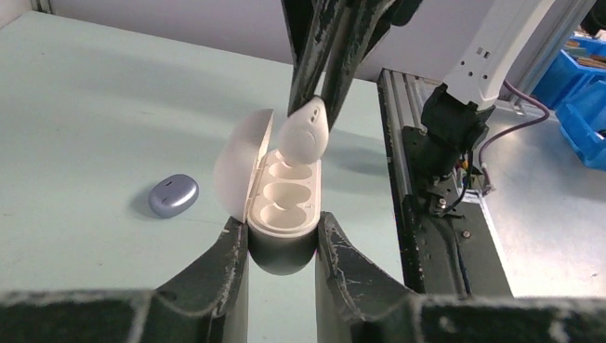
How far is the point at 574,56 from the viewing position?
90.9cm

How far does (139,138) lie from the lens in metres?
0.570

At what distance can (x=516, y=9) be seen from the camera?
1.503 feet

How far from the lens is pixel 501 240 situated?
0.574 m

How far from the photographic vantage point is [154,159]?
1.799ft

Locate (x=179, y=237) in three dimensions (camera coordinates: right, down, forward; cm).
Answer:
(-14.5, 7.7, 46.6)

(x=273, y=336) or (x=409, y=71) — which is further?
(x=409, y=71)

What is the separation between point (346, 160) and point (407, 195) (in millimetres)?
109

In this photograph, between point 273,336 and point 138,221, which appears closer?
point 273,336

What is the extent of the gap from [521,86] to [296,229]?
0.912 meters

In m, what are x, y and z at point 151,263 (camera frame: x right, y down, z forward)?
(-0.167, 0.101, 0.436)

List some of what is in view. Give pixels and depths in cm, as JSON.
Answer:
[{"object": "purple case", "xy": [173, 194], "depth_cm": 47.9}, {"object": "white charging case", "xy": [287, 199], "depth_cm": 13.5}]

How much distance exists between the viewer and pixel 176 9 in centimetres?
80.9

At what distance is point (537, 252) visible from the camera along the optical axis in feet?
1.872

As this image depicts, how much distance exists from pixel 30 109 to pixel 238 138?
571mm

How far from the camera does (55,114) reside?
1.869ft

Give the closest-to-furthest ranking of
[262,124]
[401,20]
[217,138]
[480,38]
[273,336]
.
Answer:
1. [273,336]
2. [262,124]
3. [401,20]
4. [480,38]
5. [217,138]

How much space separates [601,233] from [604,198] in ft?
0.340
